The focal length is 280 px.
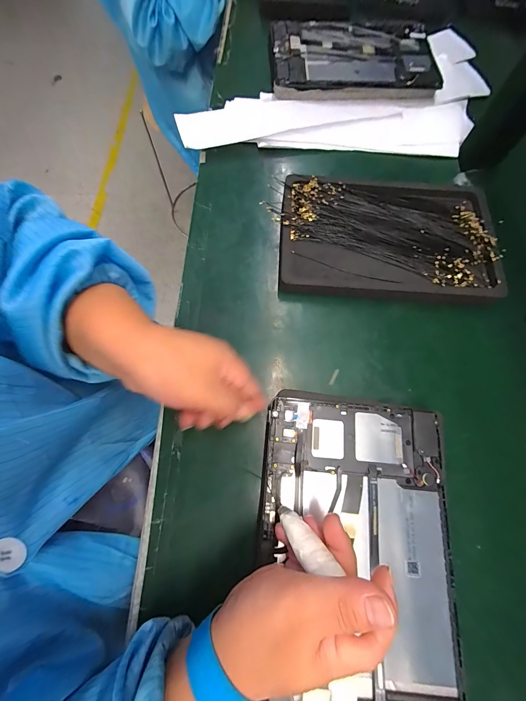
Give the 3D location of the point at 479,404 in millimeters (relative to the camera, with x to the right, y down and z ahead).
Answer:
(225, 56, 294)

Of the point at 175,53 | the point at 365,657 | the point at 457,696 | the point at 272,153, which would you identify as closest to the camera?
the point at 365,657

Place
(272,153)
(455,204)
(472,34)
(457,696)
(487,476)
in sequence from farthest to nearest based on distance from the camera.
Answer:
(472,34) → (272,153) → (455,204) → (487,476) → (457,696)

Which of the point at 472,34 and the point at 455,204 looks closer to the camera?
the point at 455,204

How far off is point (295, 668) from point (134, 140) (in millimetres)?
1463

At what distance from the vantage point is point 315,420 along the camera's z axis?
25.5 cm

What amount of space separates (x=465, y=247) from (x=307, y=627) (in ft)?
1.228

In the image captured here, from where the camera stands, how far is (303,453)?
24.5 centimetres

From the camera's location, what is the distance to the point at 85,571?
0.695ft

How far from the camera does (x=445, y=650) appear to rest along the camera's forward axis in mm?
203

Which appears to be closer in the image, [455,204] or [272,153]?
[455,204]

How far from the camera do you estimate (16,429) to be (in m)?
0.173

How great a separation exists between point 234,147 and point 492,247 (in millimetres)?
338

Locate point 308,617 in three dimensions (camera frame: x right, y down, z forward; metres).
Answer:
(0.024, 0.141, 0.149)

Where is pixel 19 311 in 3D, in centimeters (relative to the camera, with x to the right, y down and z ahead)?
(-15.0, -2.4, 17.4)

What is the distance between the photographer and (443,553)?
0.737 feet

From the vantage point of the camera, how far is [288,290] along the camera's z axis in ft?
1.019

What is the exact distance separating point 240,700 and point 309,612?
0.062 m

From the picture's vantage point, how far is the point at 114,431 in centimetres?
28.1

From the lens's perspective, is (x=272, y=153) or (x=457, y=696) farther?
(x=272, y=153)

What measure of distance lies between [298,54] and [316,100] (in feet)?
0.227

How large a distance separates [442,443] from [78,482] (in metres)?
0.307

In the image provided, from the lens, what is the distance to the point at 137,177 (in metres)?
1.154
